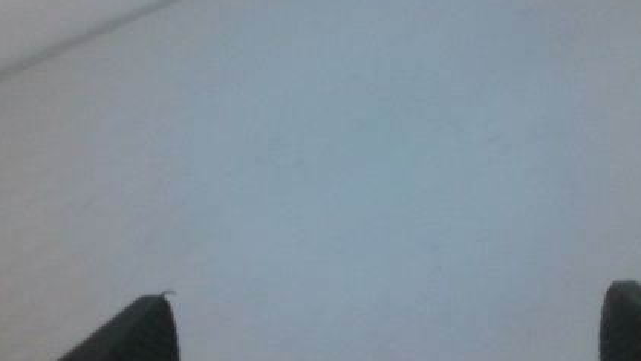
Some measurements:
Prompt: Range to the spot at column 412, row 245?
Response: Approximately 44.7 cm.

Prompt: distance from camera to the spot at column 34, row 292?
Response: Approximately 45.0 cm.

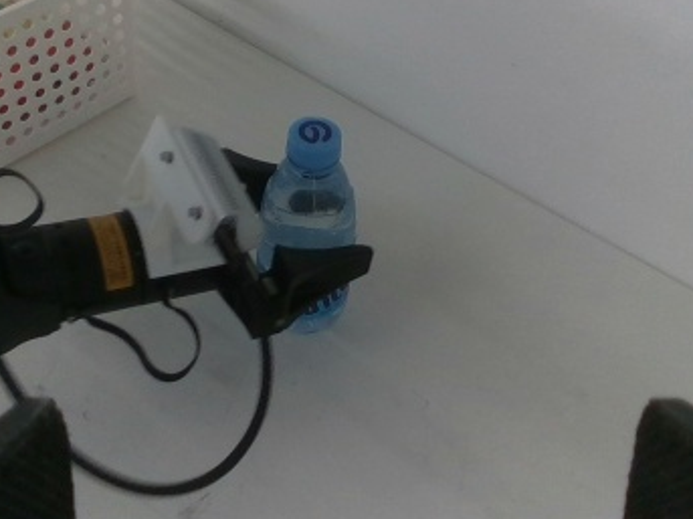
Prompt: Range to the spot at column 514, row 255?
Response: Approximately 69.9 cm.

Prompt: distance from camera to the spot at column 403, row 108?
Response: Approximately 76.4 cm.

